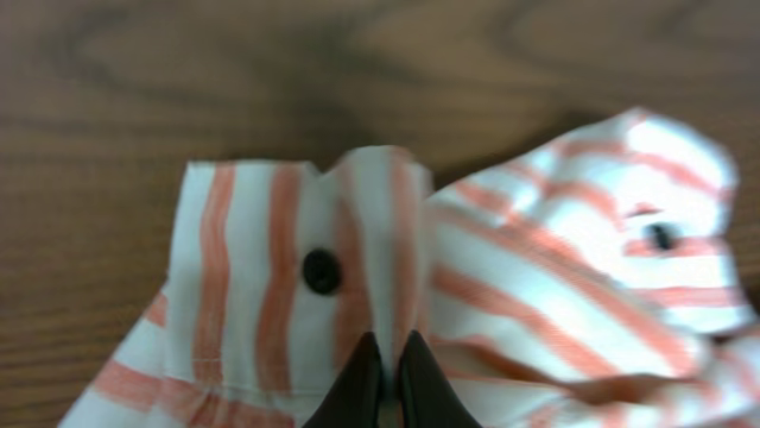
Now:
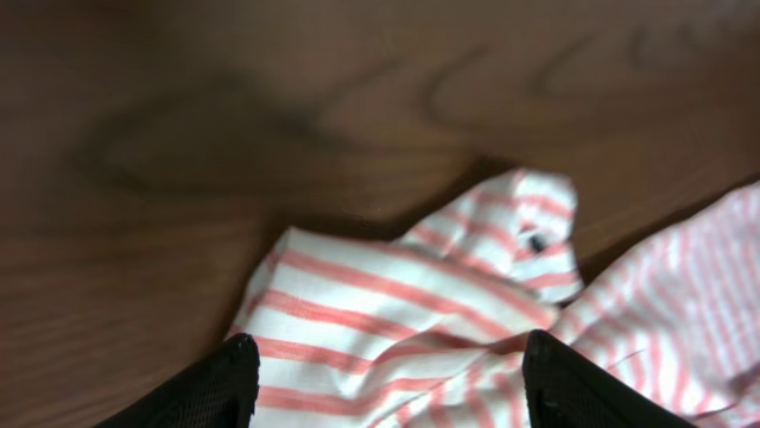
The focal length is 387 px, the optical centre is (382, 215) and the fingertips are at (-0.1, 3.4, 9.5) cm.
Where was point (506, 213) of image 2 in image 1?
[610, 169]
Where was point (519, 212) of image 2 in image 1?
[633, 176]
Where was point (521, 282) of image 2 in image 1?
[634, 291]
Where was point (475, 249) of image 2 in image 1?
[555, 221]
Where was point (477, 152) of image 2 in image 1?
[564, 100]
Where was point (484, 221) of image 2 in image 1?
[572, 177]
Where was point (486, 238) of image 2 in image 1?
[574, 205]
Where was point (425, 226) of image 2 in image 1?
[477, 180]
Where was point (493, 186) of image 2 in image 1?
[590, 132]
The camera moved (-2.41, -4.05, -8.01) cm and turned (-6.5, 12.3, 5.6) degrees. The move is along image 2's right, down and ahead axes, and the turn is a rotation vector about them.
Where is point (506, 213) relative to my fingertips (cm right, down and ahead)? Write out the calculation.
Match in image 1: (610, 169)
Lens distortion: small
Corrected for the turn = (610, 169) rotated by (6.5, -12.3, -5.6) degrees = (506, 113)
Shift in y = 113 - 213 = -100 px
Pixels from centre = 113 - 215 = -102 px
Depth = (focal length * move down - pixels from centre * move ahead) / shift = (387 * (-4.05) - (-102) * (-8.01)) / (-100) = (-1567.35 - 817.02) / (-100) = -2384.37 / (-100) = 23.8 cm
Right of the camera = (x - centre x) * depth / focal length = (506 - 382) * 23.8 / 387 = 7.6 cm
Down from the camera = (y - centre y) * depth / focal length = (213 - 215) * 23.8 / 387 = -0.1 cm
From the fingertips = (right, down, depth) - fingertips = (7.6, -0.1, 23.8) - (-0.1, 3.4, 9.5) = (7.7, -3.5, 14.3) cm
Would closing now pinch that exact spot? no
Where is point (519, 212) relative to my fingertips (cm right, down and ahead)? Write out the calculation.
Match in image 1: (633, 176)
Lens distortion: small
Corrected for the turn = (633, 176) rotated by (6.5, -12.3, -5.6) degrees = (525, 119)
Shift in y = 119 - 212 = -93 px
Pixels from centre = 119 - 215 = -96 px
Depth = (focal length * move down - pixels from centre * move ahead) / shift = (387 * (-4.05) - (-96) * (-8.01)) / (-93) = (-1567.35 - 768.96) / (-93) = -2336.31 / (-93) = 25.1 cm
Right of the camera = (x - centre x) * depth / focal length = (519 - 382) * 25.1 / 387 = 8.9 cm
Down from the camera = (y - centre y) * depth / focal length = (212 - 215) * 25.1 / 387 = -0.2 cm
From the fingertips = (right, down, depth) - fingertips = (8.9, -0.2, 25.1) - (-0.1, 3.4, 9.5) = (9.0, -3.6, 15.6) cm
Would closing now pinch that exact spot? no
